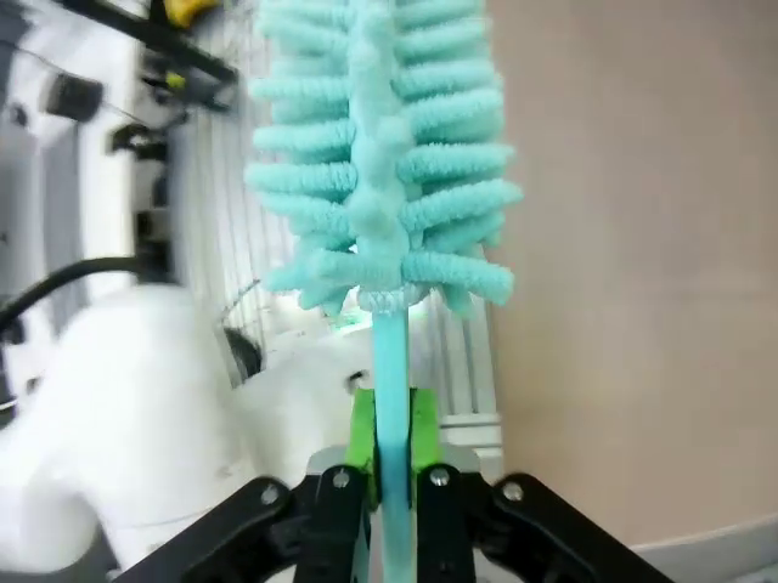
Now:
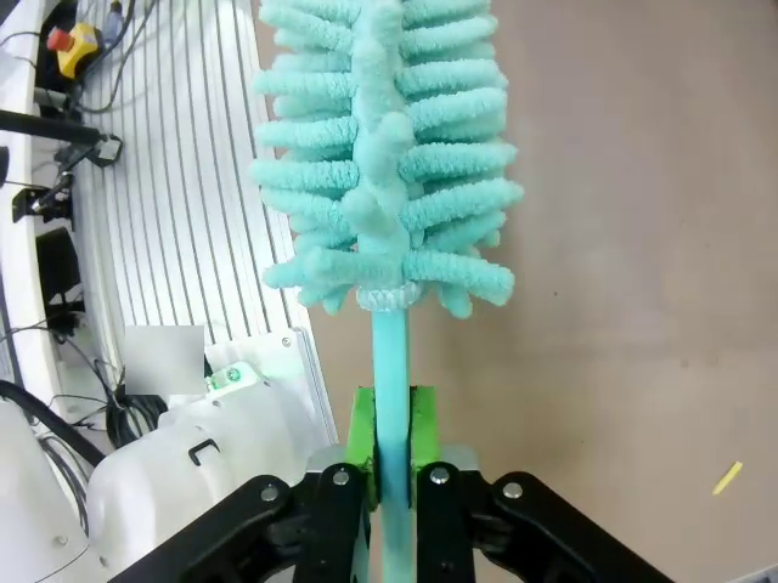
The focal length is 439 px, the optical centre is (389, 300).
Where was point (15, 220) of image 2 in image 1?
[110, 152]
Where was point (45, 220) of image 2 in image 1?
[140, 158]
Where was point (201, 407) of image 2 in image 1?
[334, 344]
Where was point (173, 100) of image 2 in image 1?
hidden
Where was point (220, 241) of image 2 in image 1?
hidden
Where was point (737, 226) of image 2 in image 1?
out of view
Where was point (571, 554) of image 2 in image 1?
on the gripper
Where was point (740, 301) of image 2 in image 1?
out of view
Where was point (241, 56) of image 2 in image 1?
hidden
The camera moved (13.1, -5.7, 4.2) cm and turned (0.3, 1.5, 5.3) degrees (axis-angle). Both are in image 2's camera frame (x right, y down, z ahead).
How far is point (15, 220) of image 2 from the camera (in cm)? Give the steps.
Same point in image 1: (110, 152)
Lens distortion: too large to triangulate
Depth ≈ 52.2 cm
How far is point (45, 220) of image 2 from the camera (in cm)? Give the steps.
Same point in image 1: (140, 158)
Lens distortion: too large to triangulate
Depth ≈ 55.7 cm
